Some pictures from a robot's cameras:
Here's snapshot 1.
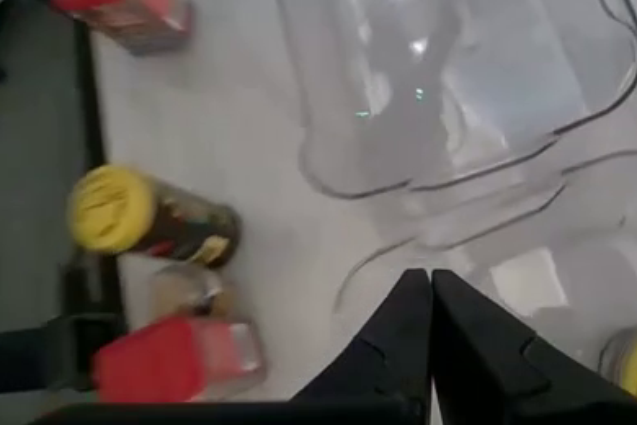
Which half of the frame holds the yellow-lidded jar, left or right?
left
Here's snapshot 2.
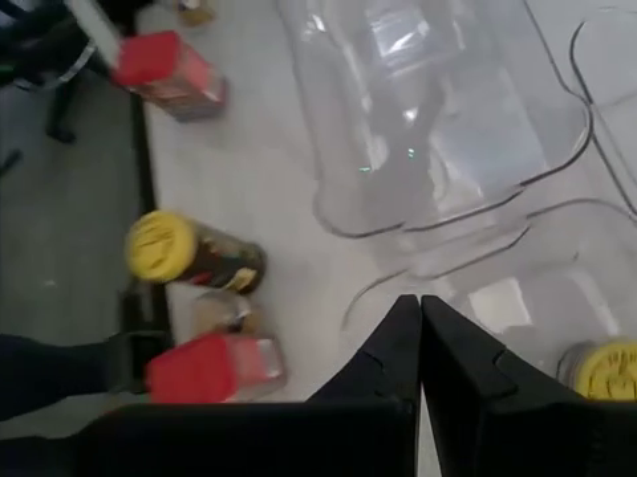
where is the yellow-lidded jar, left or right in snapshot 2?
left
